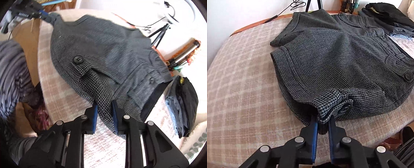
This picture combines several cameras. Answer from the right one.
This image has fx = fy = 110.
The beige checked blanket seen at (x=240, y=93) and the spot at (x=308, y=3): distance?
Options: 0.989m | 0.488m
0.488m

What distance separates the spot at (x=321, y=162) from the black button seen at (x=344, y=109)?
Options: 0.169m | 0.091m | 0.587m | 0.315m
0.091m

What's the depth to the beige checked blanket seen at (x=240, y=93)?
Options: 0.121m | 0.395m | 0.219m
0.219m

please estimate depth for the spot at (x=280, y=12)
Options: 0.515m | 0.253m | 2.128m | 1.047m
0.515m

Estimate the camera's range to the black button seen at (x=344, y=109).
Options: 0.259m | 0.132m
0.132m

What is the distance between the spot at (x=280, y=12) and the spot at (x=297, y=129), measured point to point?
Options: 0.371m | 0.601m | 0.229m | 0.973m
0.601m

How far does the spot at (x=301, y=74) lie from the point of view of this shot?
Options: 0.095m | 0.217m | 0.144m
0.217m

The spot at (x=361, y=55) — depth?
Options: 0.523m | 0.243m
0.243m

